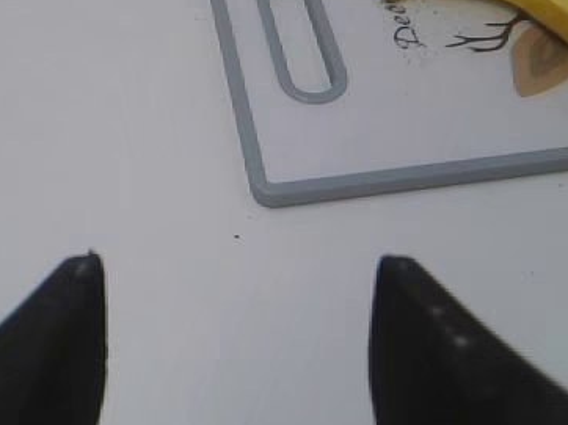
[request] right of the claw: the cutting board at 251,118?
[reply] yep
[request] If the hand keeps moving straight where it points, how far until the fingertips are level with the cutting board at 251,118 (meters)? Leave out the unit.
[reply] 0.293
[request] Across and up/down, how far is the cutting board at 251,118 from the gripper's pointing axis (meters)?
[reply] right: 0.011; down: 0.079
